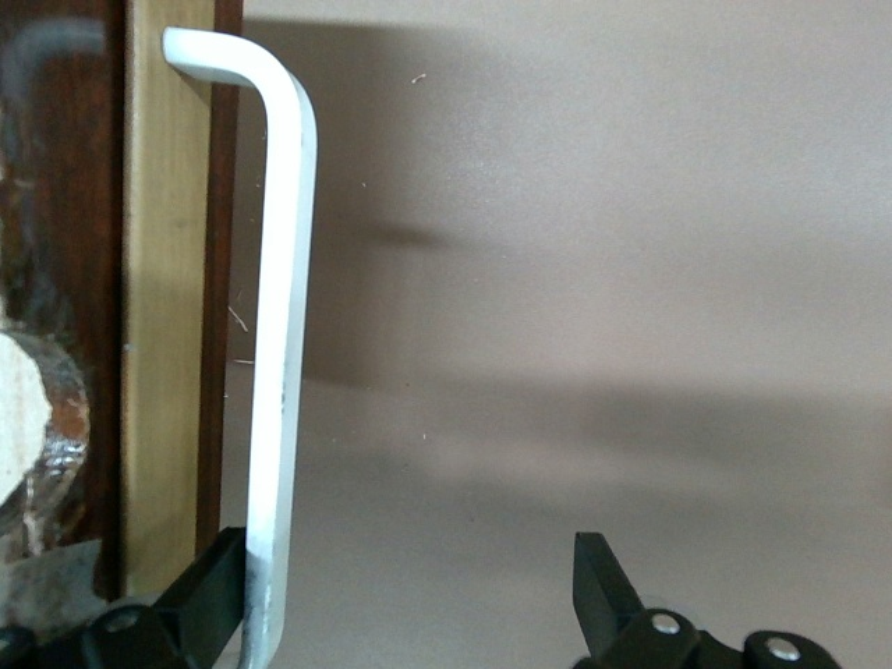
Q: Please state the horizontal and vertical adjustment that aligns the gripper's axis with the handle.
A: 1.6 inches to the left / 5.0 inches up
